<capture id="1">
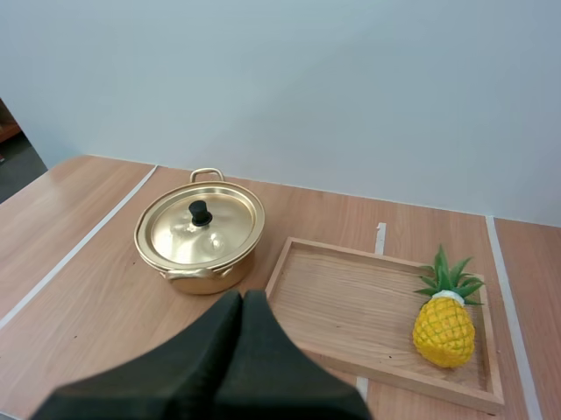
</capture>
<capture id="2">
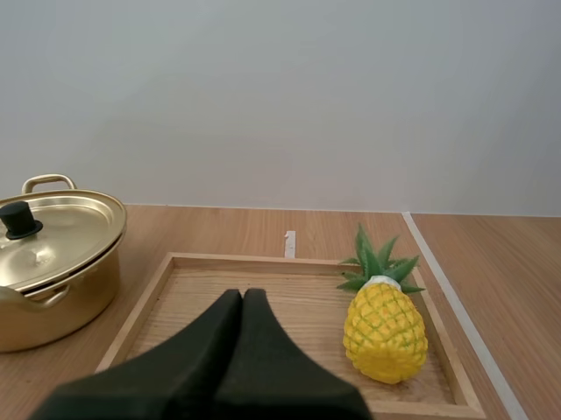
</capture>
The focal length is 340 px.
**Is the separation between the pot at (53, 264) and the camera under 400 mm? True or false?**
True.

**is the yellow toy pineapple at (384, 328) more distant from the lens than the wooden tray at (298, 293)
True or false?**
False.

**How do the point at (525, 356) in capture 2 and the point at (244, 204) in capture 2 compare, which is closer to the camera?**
point at (525, 356) in capture 2

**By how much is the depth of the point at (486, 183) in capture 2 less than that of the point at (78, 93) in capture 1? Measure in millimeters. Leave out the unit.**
182

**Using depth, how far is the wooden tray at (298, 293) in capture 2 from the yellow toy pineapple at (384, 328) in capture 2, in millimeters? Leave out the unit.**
120

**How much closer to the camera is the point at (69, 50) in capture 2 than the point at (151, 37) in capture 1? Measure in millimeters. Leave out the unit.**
115

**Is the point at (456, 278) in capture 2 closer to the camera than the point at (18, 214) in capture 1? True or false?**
True.

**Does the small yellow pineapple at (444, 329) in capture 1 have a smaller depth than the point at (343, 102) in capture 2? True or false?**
True.

